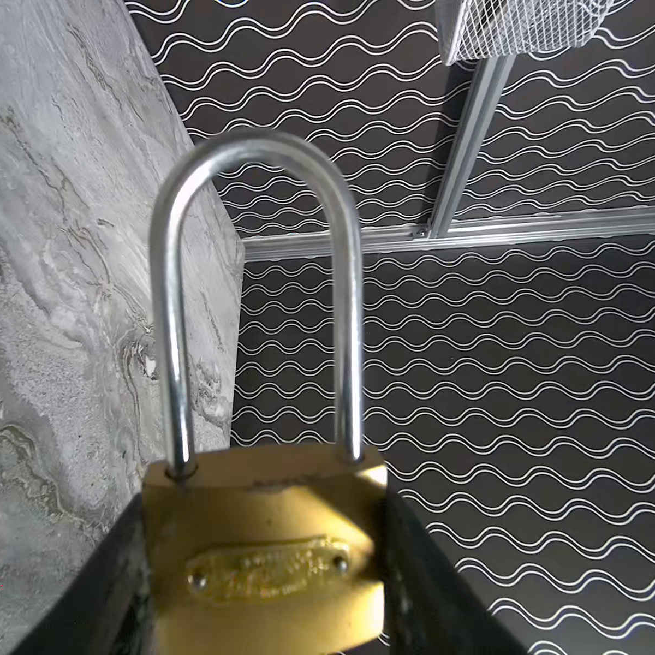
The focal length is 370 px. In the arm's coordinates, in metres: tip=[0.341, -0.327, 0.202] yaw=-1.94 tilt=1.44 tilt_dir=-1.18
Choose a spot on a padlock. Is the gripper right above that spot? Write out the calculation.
Padlock: at (269, 566)
Going straight down, the gripper lands at: (270, 518)
Offset right in the picture ≈ -0.008 m
Offset up in the picture ≈ -0.008 m
Picture right, in the arm's axes = (cos(yaw), sin(yaw)) = (cos(-1.94), sin(-1.94)) = (-0.361, -0.933)
Picture up, in the arm's axes = (-sin(yaw), cos(yaw)) = (0.933, -0.361)
Move = offset right * picture right + offset up * picture up = -0.008 * (-0.361, -0.933) + (-0.008) * (0.933, -0.361) = (-0.005, 0.010) m
New position = tip + move = (0.341, -0.327) + (-0.005, 0.010) = (0.336, -0.317) m
Distance to move = sqrt((-0.005)^2 + 0.010^2) = 0.011 m
Lined up (within 0.02 m)? 0.011 < 0.02, so yes
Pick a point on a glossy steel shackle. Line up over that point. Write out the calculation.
Glossy steel shackle: at (173, 340)
Going straight down, the gripper lands at: (270, 518)
Offset right in the picture ≈ -0.022 m
Offset up in the picture ≈ 0.040 m
Picture right, in the arm's axes = (cos(yaw), sin(yaw)) = (cos(-1.94), sin(-1.94)) = (-0.361, -0.933)
Picture up, in the arm's axes = (-sin(yaw), cos(yaw)) = (0.933, -0.361)
Move = offset right * picture right + offset up * picture up = -0.022 * (-0.361, -0.933) + 0.040 * (0.933, -0.361) = (0.045, 0.006) m
New position = tip + move = (0.341, -0.327) + (0.045, 0.006) = (0.386, -0.321) m
Distance to move = sqrt(0.045^2 + 0.006^2) = 0.045 m
Already lined up (within 0.02 m)? 0.045 >= 0.02, so no
